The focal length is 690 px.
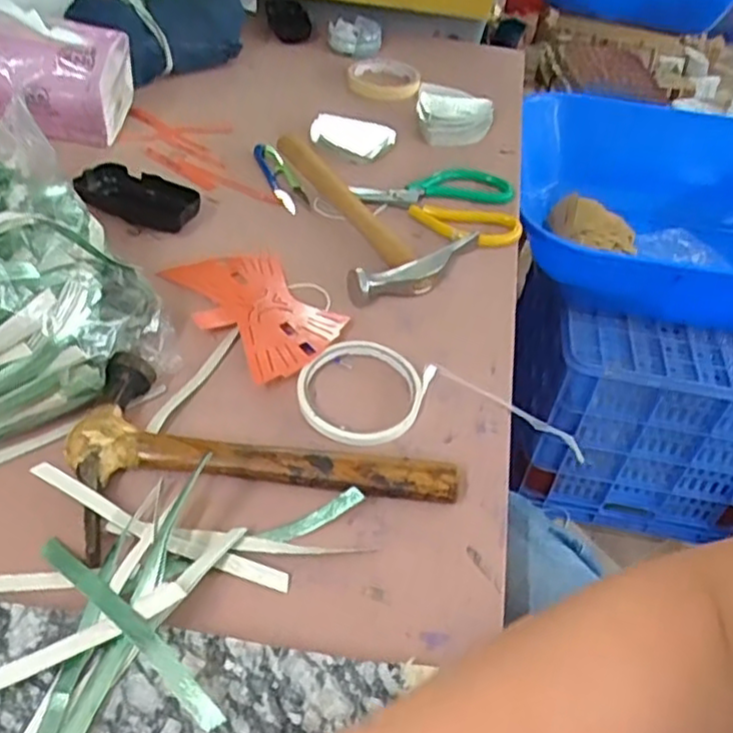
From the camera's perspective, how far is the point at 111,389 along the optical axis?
0.451m

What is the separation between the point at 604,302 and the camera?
3.526 ft

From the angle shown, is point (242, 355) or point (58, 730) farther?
point (242, 355)

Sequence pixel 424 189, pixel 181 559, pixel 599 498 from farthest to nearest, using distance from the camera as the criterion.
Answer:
pixel 599 498 > pixel 424 189 > pixel 181 559

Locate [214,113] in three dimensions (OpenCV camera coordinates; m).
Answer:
(-0.168, -0.280, 0.769)

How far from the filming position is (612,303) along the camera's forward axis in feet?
3.493

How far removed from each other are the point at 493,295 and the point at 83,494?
0.369 meters

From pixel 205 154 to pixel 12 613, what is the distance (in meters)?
0.502

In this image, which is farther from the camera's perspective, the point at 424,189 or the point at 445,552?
the point at 424,189

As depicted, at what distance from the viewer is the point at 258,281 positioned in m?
0.567

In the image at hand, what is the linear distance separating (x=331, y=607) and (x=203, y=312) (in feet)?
0.823

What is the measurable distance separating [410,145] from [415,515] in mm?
488

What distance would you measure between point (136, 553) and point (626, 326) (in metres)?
0.909

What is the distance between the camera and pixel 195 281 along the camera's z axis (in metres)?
0.567

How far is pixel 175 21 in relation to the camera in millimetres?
781

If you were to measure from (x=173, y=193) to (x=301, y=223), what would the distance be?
4.66 inches

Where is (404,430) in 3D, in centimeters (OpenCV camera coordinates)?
(2.6, 4.3, 47.4)

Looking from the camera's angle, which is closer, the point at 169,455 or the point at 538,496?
the point at 169,455

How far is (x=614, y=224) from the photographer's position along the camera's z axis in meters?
1.116

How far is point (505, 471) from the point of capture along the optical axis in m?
0.467

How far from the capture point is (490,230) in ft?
2.116

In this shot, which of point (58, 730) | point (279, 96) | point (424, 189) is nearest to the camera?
point (58, 730)

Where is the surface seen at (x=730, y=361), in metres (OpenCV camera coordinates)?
(0.563, -0.007, 1.073)
